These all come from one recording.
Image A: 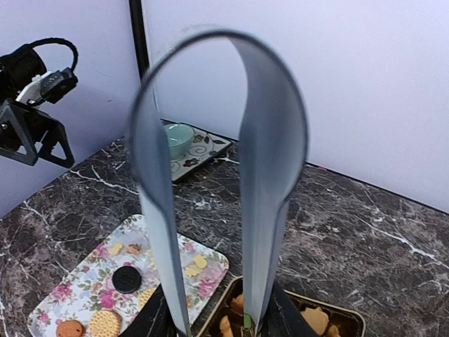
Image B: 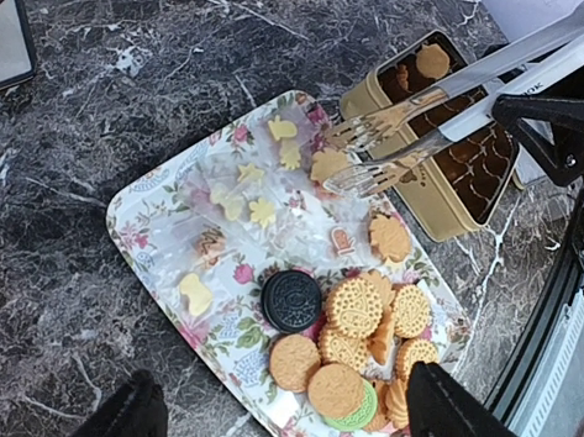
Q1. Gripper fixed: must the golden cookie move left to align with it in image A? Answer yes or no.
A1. No.

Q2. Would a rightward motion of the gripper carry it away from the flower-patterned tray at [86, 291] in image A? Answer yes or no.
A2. Yes.

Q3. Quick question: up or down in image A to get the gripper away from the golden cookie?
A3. up

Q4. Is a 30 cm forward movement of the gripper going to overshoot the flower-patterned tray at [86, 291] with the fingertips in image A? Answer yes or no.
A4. Yes.

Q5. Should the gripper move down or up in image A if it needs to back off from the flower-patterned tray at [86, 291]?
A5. up

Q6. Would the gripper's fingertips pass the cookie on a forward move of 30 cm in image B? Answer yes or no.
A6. Yes.

